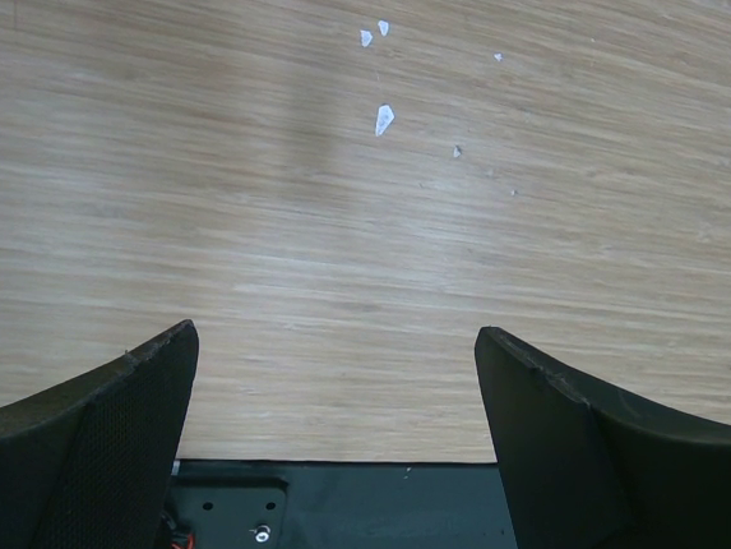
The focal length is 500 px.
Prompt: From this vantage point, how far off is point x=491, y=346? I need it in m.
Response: About 0.14 m

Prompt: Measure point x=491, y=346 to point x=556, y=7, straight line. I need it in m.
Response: About 0.22 m

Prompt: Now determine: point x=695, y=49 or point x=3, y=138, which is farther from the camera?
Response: Point x=695, y=49

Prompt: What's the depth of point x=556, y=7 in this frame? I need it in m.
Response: About 0.27 m

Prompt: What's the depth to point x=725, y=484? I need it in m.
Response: About 0.05 m

